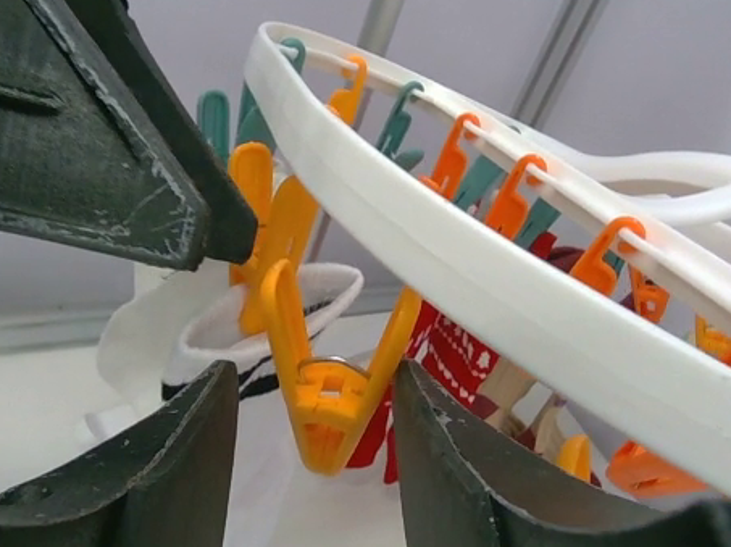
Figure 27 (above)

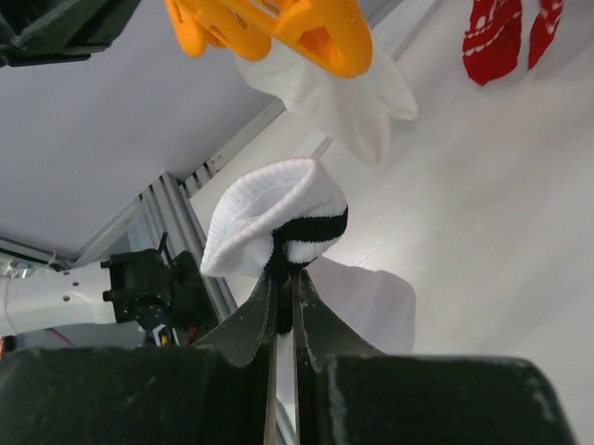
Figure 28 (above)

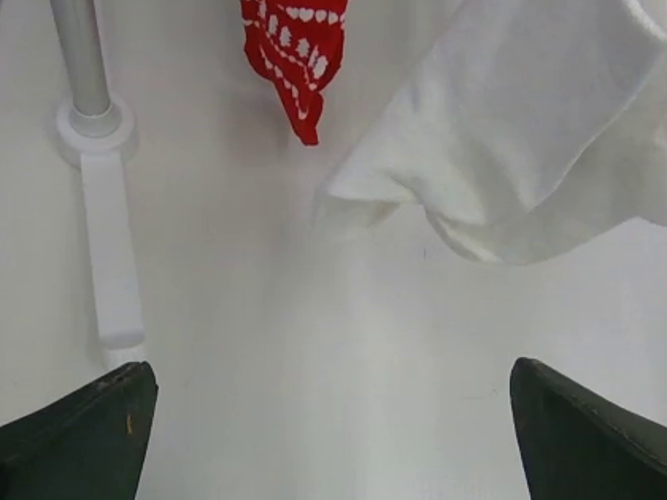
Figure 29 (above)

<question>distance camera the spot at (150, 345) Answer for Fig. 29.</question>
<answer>42.2 cm</answer>
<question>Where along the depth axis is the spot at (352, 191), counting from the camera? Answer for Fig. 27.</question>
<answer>13.4 cm</answer>
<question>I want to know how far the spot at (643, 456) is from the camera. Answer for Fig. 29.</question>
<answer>8.6 cm</answer>
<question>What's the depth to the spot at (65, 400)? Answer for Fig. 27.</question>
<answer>55.1 cm</answer>
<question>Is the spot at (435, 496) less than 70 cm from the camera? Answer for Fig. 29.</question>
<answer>yes</answer>
